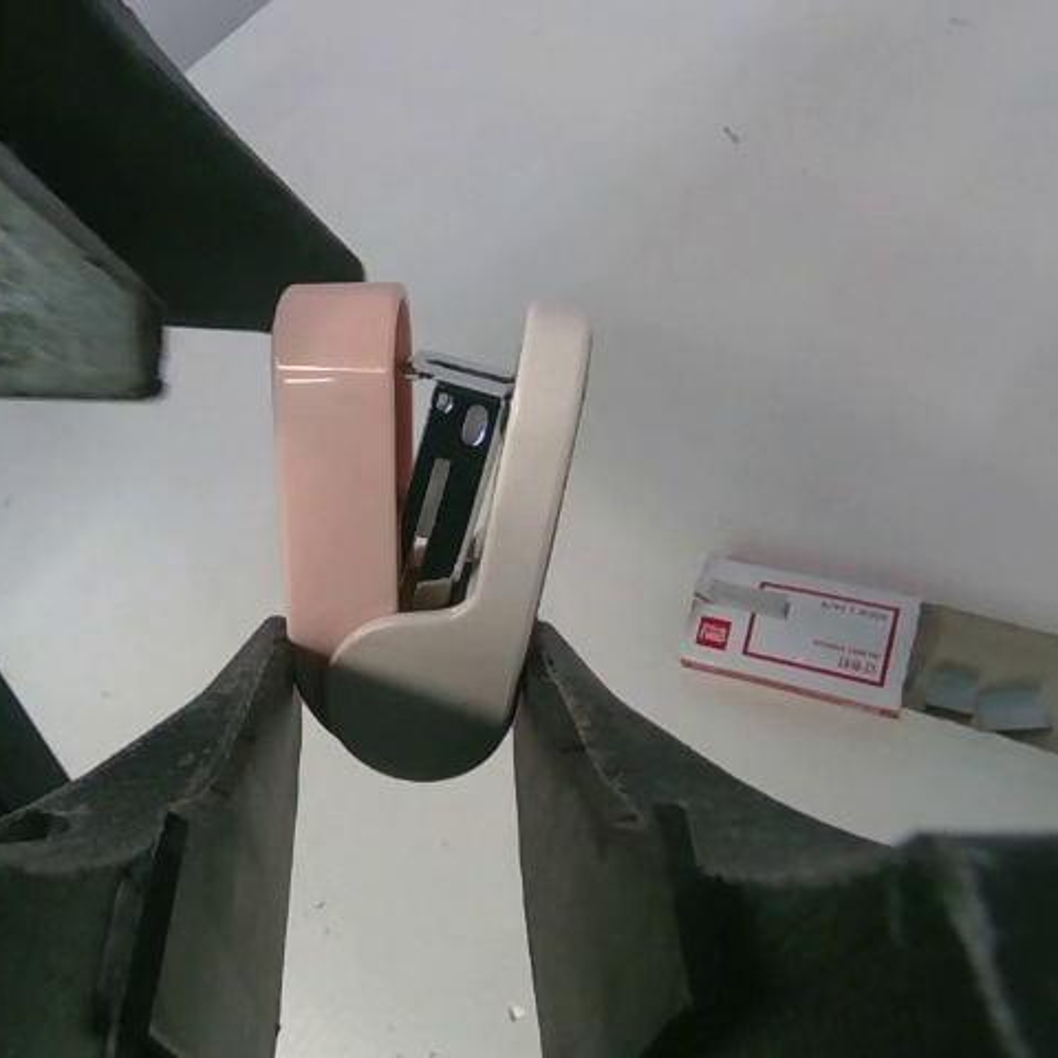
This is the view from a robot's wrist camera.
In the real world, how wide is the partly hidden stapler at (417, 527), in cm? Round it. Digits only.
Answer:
3
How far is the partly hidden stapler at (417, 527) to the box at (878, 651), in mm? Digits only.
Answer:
219
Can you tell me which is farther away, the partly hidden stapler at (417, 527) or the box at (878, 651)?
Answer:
box
